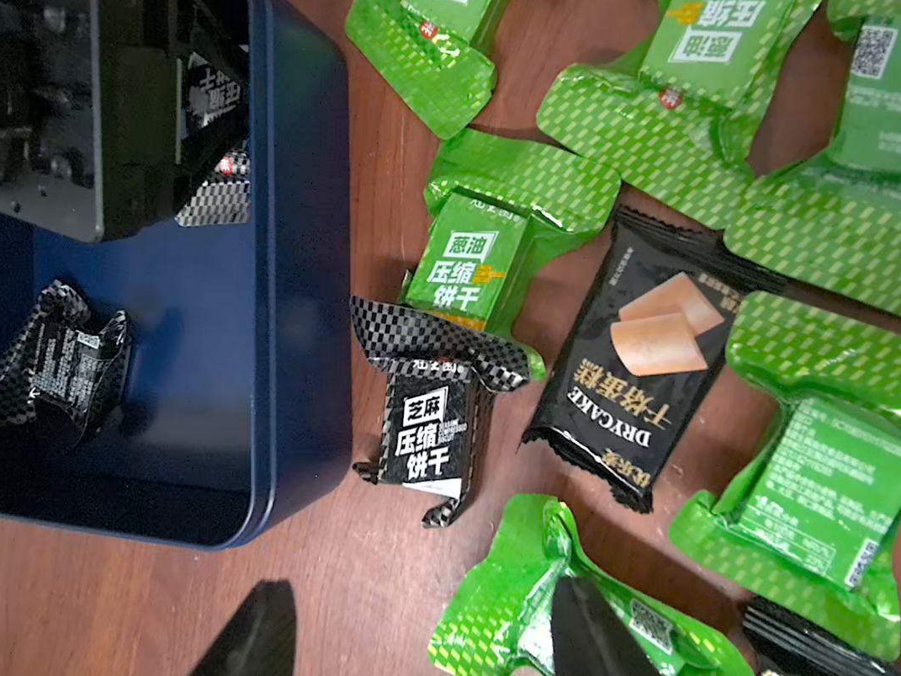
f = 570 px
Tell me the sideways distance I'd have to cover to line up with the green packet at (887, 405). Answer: Approximately 125mm to the right.
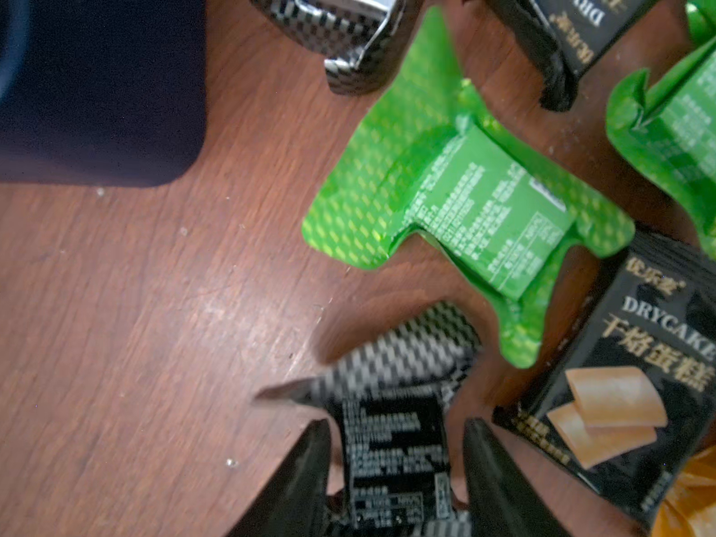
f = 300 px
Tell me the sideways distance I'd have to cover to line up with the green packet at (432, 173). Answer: Approximately 8mm to the right.
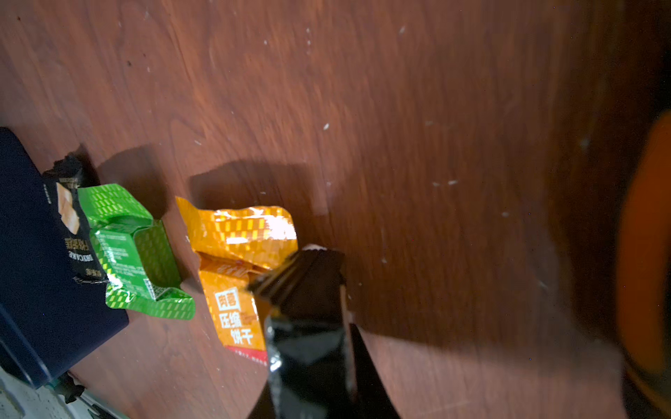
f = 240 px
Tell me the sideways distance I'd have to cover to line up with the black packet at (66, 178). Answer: Approximately 157mm to the left.
